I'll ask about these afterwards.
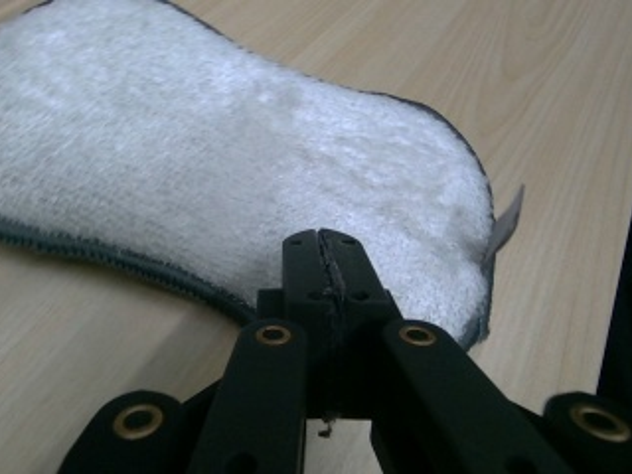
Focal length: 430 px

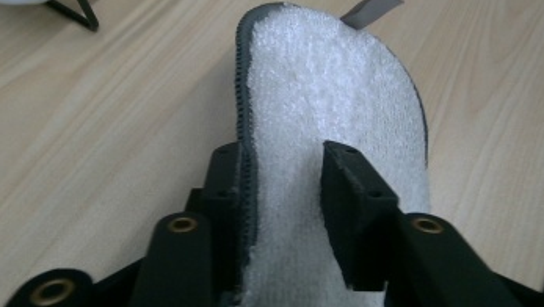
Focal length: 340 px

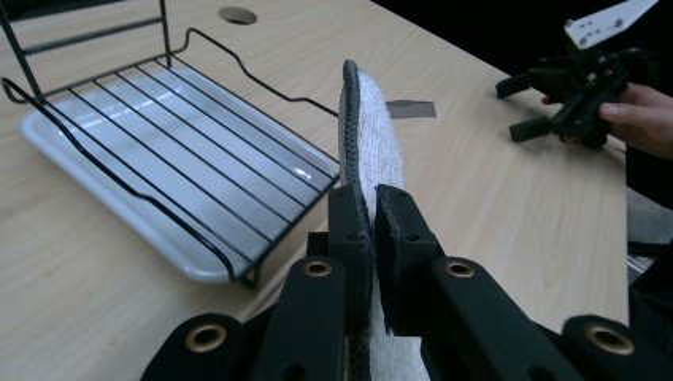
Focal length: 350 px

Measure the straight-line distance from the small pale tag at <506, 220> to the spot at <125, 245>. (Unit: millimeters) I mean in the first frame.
Around 129 millimeters.
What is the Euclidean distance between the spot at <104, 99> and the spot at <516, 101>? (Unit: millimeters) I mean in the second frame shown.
My estimate is 207 millimeters.
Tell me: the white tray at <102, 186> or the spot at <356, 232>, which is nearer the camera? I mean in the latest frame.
The spot at <356, 232> is closest.
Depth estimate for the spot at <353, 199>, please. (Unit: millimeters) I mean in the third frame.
99 millimeters.
